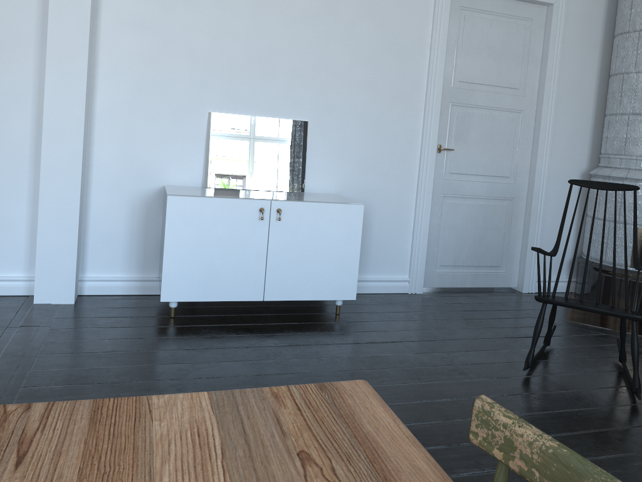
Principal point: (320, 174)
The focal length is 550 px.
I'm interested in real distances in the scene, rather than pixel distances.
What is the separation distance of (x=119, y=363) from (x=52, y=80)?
1.68 meters

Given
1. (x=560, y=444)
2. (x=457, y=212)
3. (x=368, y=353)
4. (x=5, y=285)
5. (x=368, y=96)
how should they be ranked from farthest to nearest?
(x=457, y=212) > (x=368, y=96) > (x=5, y=285) > (x=368, y=353) > (x=560, y=444)

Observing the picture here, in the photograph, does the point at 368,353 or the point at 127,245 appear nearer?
the point at 368,353

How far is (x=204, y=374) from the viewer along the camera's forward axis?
2533 mm

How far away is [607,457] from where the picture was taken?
6.91 feet

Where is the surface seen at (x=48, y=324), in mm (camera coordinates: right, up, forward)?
(-1477, -807, 2993)

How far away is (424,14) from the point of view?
411cm

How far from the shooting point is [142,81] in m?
3.55

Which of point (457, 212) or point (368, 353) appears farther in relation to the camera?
point (457, 212)

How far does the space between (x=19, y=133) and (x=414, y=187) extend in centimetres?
271

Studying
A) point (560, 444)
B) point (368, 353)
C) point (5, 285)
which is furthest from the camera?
point (5, 285)

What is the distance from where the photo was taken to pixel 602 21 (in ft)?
15.1

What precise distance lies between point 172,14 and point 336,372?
7.95ft

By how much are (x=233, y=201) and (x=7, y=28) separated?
67.3 inches

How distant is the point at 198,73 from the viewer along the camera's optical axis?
144 inches

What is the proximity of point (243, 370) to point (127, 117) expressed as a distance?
1821 mm

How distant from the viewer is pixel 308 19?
151 inches

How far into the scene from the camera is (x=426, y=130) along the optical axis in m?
4.16

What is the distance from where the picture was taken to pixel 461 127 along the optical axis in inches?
171

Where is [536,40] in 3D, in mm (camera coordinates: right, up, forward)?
(1753, 1092, 4481)

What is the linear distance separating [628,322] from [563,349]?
1.01m

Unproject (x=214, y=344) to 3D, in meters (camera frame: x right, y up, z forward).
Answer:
(-0.56, -0.89, 2.90)

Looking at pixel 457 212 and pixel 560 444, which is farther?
pixel 457 212
